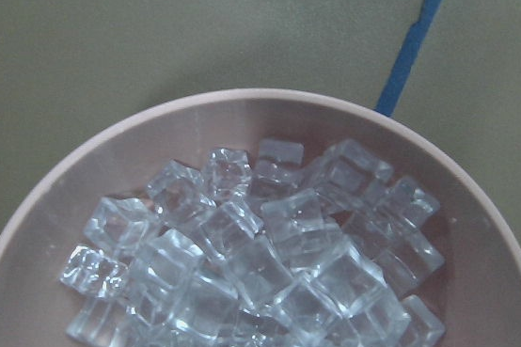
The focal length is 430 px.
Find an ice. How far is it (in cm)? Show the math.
Pixel: (227, 170)
Edges: (226, 148), (226, 200)
Apparent size = 200 − 148 = 52 px
Physical size ≈ 2.4 cm
Distance from the camera = focal length × physical size ÷ apparent size = 430 × 2.4 ÷ 52 = 19.8 cm
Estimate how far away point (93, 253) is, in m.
0.191
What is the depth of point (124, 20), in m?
0.240
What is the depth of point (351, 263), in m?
0.184
